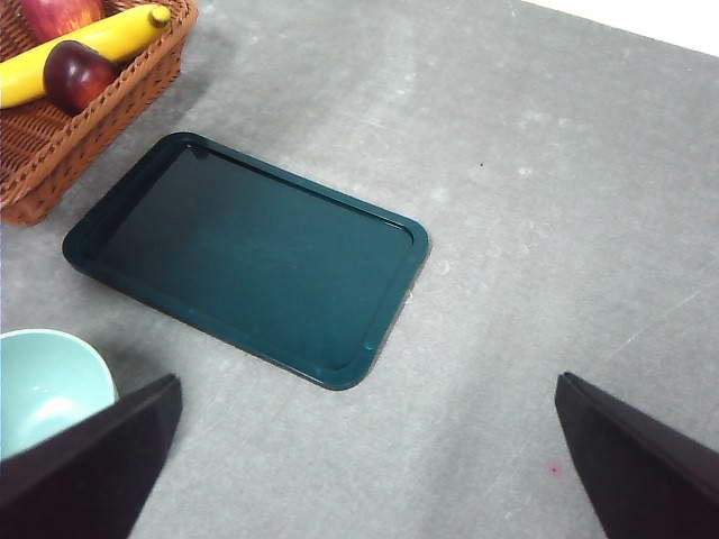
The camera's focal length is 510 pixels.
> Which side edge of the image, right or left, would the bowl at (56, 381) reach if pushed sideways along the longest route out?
Right
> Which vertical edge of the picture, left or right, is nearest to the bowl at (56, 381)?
Left
